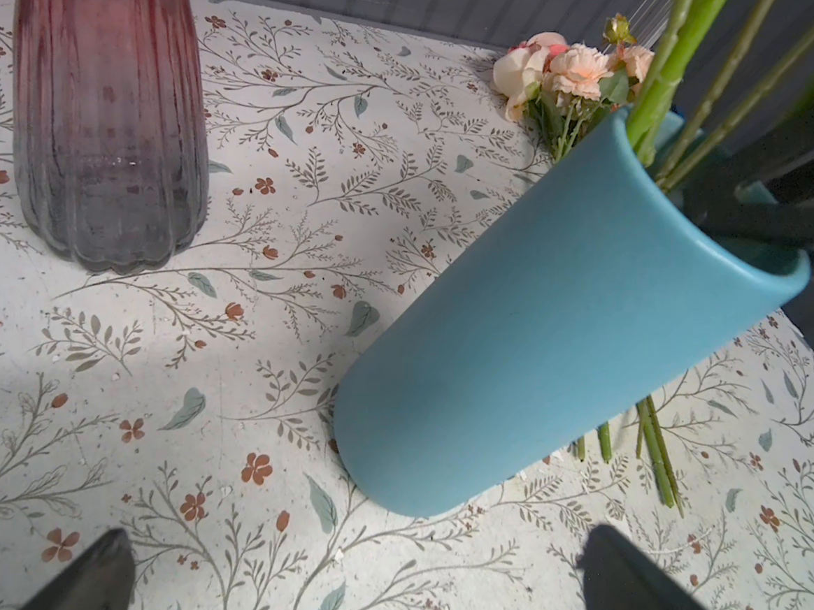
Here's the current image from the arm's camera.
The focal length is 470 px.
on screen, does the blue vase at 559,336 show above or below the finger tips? above
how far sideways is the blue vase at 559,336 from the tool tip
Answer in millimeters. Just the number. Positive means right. 64
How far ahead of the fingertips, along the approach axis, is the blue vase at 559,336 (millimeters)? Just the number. 63
